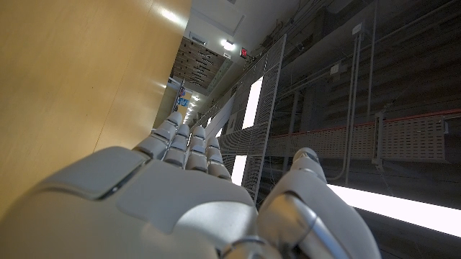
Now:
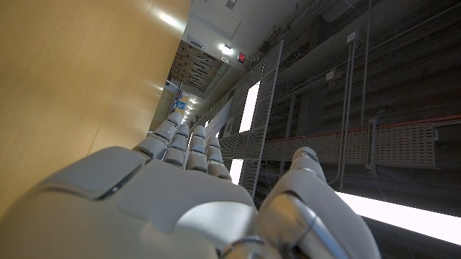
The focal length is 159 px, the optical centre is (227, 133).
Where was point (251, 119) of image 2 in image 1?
[253, 116]
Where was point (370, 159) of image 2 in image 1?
[376, 154]
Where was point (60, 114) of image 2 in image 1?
[66, 110]
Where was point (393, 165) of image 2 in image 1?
[401, 159]
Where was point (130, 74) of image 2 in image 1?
[134, 70]
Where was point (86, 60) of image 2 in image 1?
[90, 54]
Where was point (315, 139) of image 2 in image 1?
[319, 134]
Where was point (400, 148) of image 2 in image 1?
[408, 142]
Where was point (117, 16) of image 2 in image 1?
[120, 9]
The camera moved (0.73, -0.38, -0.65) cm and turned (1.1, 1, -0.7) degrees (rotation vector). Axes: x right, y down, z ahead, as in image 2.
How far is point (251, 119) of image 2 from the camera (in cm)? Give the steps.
Match in image 1: (253, 116)
Lens distortion: small
Without the rotation = (253, 116) rotated by (-1.1, -1, 0.7) degrees = (250, 119)
Parallax in x = 250 - 251 = -1 px, too small to triangulate
Estimated depth: about 346.9 cm
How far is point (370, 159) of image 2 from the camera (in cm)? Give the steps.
Match in image 1: (376, 154)
Lens distortion: small
Without the rotation = (376, 154) rotated by (-1.1, -1, 0.7) degrees = (371, 159)
Parallax in x = 371 - 370 = 1 px, too small to triangulate
Estimated depth: about 155.0 cm
